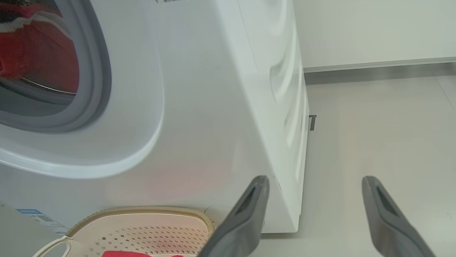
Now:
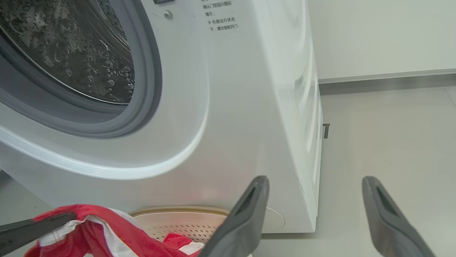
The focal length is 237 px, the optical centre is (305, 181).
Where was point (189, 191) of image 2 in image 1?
[155, 191]
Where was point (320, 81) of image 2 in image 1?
[306, 69]
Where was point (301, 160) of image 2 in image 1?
[279, 156]
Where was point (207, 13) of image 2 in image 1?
out of view
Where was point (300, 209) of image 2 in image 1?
[280, 209]
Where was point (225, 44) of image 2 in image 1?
[176, 19]
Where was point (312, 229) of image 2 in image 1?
[295, 229]
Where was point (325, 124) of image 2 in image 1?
[311, 116]
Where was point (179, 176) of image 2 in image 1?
[142, 175]
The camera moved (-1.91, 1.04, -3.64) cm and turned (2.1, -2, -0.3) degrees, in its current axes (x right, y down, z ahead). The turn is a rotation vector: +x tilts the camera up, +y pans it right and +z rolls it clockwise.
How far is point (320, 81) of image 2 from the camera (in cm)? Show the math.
Same point in image 1: (306, 69)
Lens distortion: small
Without the rotation = (306, 69) rotated by (-2.1, 2, 0.3) degrees = (315, 79)
Parallax in x = 315 - 320 = -5 px, too small to triangulate
Depth by eye ≈ 87.8 cm
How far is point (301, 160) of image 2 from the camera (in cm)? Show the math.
Same point in image 1: (279, 156)
Lens distortion: small
Without the rotation = (279, 156) rotated by (-2.1, 2, 0.3) degrees = (288, 165)
Parallax in x = 288 - 301 = -13 px
Pixels from centre = 288 - 305 = -17 px
Depth = (focal length · move right - pixels from centre · move ahead) / parallax = (237 · (-1.91) - (-17) · (-3.64)) / (-13) = (-452.67 - 61.88) / (-13) = -514.55 / (-13) = 39.6 cm
